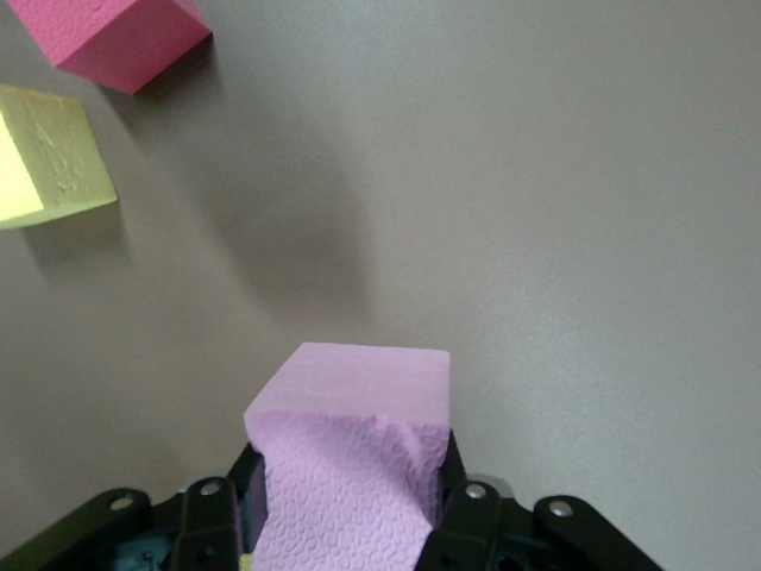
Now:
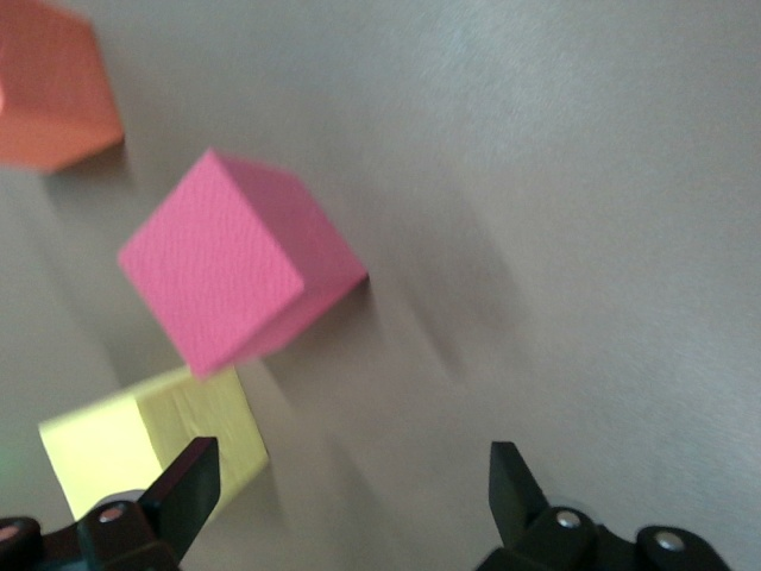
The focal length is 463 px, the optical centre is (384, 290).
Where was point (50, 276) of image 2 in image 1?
out of view
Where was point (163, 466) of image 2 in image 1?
[18, 148]
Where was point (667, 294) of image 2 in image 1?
[426, 68]
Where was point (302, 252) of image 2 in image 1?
out of view
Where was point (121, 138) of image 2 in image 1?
out of view
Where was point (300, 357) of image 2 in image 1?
[150, 106]
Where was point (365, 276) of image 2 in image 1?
[209, 34]
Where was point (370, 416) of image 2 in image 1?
[209, 160]
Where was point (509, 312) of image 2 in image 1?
[321, 74]
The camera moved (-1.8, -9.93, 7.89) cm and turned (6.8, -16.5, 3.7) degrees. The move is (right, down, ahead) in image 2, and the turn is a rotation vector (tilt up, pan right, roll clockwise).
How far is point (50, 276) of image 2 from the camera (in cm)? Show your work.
Match in image 1: out of view, so can't triangulate
Depth by eye: about 26.9 cm
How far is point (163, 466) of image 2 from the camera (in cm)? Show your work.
Match in image 1: (18, 148)
Lens distortion: small
Without the rotation = (18, 148) rotated by (-6.8, 16.5, -3.7) degrees = (199, 239)
Parallax in y = 239 - 466 = -227 px
Pixels from centre = 239 - 290 = -51 px
Depth = (focal length * move down - pixels from centre * move ahead) / parallax = (463 * (-9.93) - (-51) * 7.89) / (-227) = (-4597.59 - (-402.39)) / (-227) = -4195.2 / (-227) = 18.5 cm
